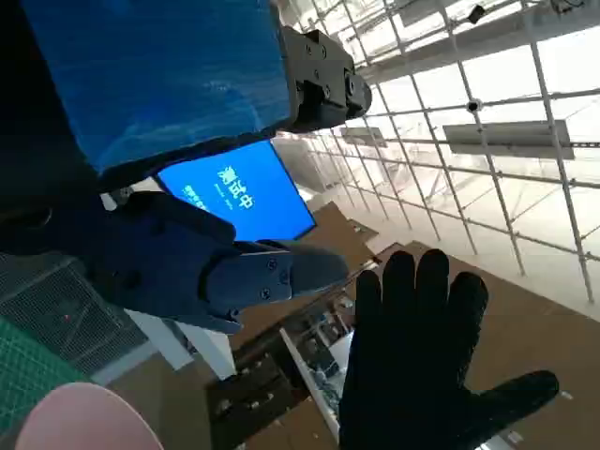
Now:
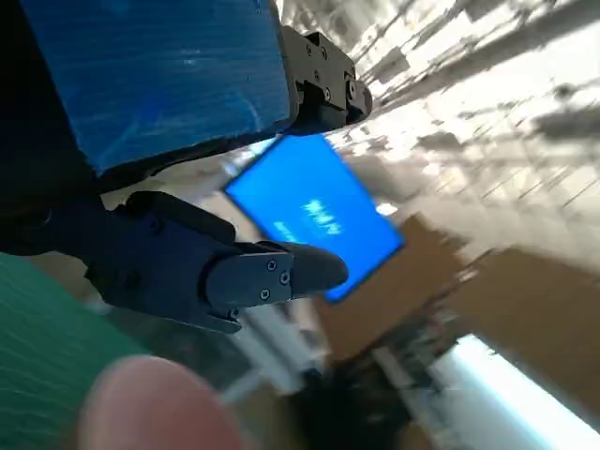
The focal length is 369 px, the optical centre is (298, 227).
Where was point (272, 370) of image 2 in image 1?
[168, 347]
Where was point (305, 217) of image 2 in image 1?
[220, 185]
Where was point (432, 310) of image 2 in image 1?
[338, 294]
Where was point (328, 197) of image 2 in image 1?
[247, 168]
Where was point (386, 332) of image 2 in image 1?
[294, 313]
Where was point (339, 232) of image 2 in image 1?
[254, 206]
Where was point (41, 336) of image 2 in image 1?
out of view
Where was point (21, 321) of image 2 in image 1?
out of view
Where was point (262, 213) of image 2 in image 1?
[172, 175]
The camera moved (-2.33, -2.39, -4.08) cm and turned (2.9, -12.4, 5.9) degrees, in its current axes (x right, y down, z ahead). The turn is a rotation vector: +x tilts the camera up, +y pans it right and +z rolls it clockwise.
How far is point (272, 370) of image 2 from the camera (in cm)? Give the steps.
Match in image 1: (168, 347)
Lens distortion: small
Without the rotation = (168, 347) rotated by (-2.9, 12.4, -5.9) degrees = (264, 370)
Parallax in x = 264 - 272 = -8 px, too small to triangulate
Estimated depth ≈ 111.5 cm
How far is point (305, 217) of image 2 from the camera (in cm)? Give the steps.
Match in image 1: (220, 185)
Lens distortion: small
Without the rotation = (220, 185) rotated by (-2.9, 12.4, -5.9) degrees = (298, 209)
Parallax in y = 209 - 217 = -8 px, too small to triangulate
Estimated depth ≈ 117.5 cm
